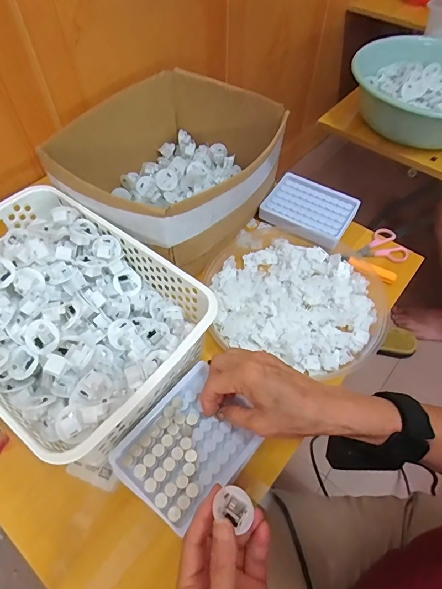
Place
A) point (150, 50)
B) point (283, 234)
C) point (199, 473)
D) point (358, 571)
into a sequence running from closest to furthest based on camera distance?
point (199, 473) < point (358, 571) < point (283, 234) < point (150, 50)

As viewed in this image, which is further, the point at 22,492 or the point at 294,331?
the point at 294,331

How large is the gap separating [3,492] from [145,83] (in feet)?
1.891

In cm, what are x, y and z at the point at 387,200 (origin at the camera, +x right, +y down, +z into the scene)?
(48.8, -27.6, 111.0)

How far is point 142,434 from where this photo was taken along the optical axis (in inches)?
14.19

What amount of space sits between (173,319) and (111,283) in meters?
0.086

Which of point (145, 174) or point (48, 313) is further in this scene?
point (145, 174)

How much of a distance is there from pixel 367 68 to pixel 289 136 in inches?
24.68

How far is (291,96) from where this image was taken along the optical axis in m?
1.221

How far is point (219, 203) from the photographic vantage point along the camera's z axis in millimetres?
474

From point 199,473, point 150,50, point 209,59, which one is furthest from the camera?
point 209,59

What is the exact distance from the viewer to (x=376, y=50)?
0.711 metres

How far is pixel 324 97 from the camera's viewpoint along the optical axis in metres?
1.242

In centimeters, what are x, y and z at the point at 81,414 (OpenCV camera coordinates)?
(-11.7, 10.1, 31.9)

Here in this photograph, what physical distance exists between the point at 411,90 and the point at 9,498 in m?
0.882

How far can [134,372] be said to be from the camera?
357 mm

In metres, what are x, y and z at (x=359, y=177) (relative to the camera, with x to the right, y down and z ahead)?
(0.400, -0.336, 1.090)

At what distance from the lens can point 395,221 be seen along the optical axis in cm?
115.9

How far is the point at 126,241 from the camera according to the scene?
0.434 metres

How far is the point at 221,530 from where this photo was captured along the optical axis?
0.876 feet

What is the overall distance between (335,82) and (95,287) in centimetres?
116.2

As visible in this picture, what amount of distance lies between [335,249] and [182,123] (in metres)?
0.330
